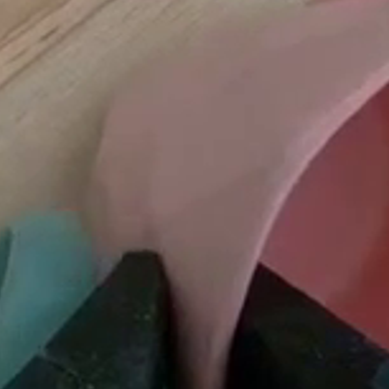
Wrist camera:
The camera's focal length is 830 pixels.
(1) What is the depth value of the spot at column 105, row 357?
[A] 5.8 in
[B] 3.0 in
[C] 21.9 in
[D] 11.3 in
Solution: [B] 3.0 in
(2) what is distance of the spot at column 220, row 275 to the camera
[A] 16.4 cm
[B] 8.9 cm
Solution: [B] 8.9 cm
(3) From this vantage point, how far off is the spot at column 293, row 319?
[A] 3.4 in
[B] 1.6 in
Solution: [A] 3.4 in
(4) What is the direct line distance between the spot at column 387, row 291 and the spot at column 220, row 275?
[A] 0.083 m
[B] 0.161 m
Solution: [A] 0.083 m
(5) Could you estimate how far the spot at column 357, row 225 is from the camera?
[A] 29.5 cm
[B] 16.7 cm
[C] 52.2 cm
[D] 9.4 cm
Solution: [B] 16.7 cm
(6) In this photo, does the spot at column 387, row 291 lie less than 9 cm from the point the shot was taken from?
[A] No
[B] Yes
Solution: [A] No
